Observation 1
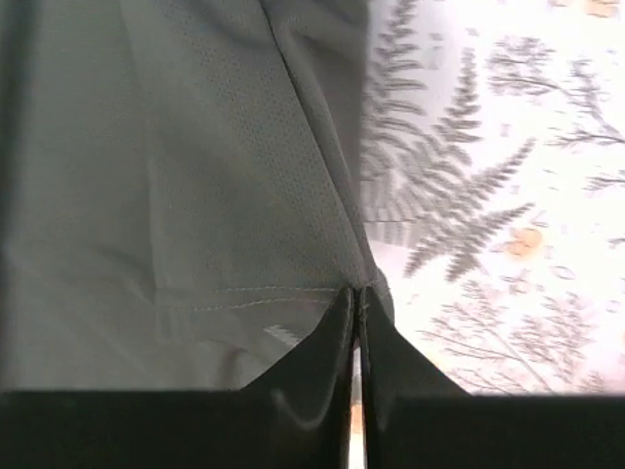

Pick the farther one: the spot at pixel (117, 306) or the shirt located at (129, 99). spot at pixel (117, 306)
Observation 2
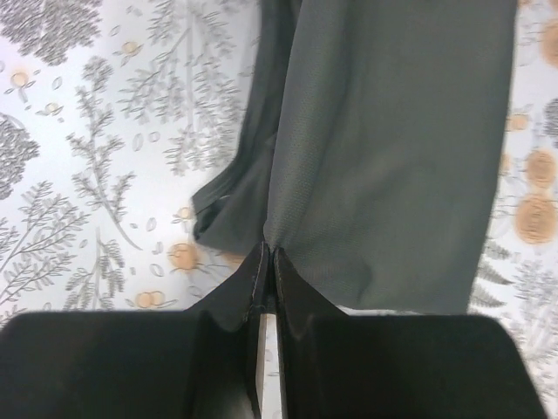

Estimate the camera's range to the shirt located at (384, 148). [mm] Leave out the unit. 235
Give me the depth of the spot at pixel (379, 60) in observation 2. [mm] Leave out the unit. 231
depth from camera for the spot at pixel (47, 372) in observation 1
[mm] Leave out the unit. 269
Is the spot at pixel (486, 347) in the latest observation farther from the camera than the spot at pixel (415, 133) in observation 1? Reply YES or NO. NO.
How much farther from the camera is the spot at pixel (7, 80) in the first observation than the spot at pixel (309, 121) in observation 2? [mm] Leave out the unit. 48
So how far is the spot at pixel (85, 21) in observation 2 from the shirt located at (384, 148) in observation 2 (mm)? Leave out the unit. 217
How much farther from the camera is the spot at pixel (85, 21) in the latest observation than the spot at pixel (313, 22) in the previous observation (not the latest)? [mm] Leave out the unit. 41
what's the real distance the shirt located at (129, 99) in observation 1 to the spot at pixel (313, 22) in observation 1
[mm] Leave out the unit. 73
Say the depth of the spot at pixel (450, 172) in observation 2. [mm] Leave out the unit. 252
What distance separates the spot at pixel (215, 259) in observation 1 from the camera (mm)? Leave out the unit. 219
